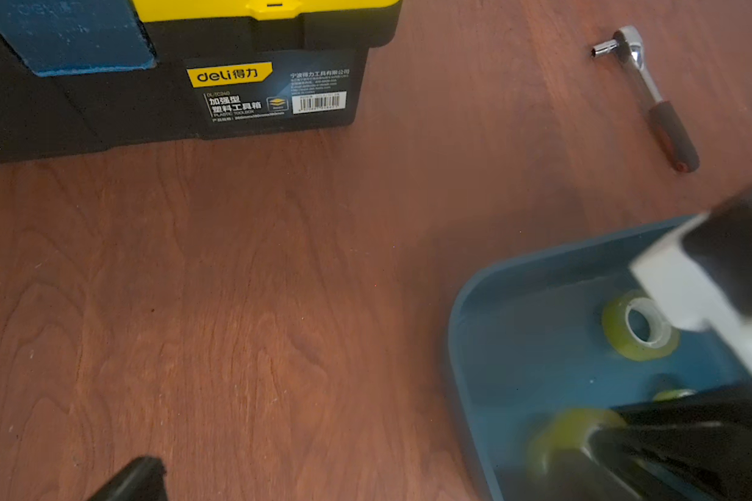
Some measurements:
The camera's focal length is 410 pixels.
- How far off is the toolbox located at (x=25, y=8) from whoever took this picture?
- About 0.194 m.
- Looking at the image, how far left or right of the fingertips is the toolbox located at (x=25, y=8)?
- Left by 0.158 m.
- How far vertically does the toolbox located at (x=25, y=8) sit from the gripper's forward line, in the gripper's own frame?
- Up by 0.090 m.
